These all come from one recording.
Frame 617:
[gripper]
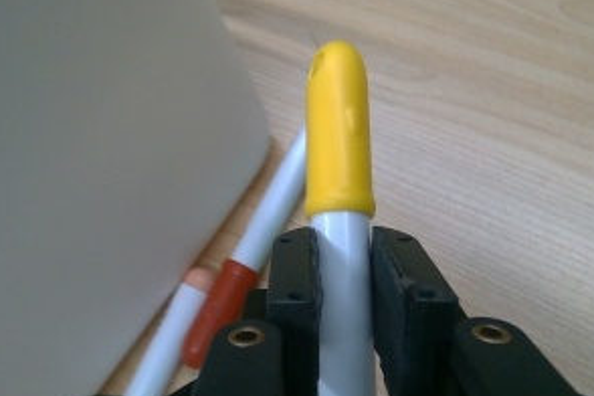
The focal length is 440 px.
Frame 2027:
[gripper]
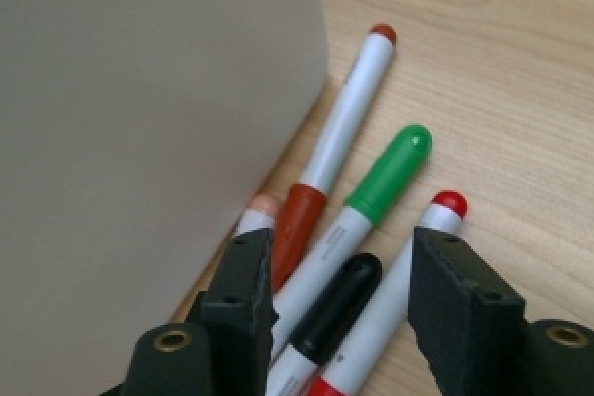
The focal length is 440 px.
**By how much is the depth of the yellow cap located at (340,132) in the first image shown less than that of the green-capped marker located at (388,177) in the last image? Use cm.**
7.9 centimeters.

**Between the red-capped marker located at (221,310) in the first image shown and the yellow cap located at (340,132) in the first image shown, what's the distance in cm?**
10.6 centimeters.

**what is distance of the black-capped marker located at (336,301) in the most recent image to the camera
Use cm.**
16.8 centimeters.

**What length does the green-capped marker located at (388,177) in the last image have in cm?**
4.4 centimeters.

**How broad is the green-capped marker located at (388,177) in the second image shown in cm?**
1.7 centimeters.

